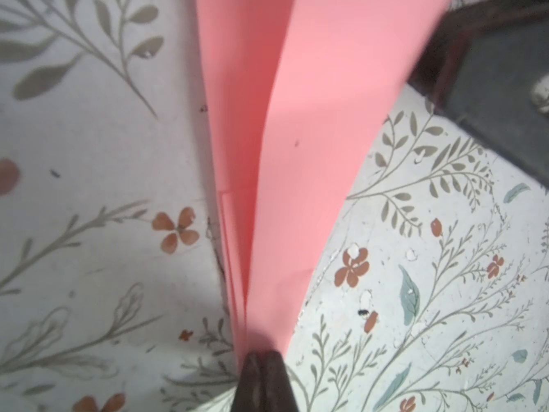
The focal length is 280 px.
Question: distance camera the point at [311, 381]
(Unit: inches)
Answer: 4 inches.

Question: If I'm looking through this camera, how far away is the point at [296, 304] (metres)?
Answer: 0.10 metres.

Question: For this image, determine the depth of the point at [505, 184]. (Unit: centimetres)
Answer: 14 centimetres.

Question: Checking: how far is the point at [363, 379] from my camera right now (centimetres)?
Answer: 13 centimetres.

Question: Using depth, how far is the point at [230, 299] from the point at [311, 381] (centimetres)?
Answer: 5 centimetres.

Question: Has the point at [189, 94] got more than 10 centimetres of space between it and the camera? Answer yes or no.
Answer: No.

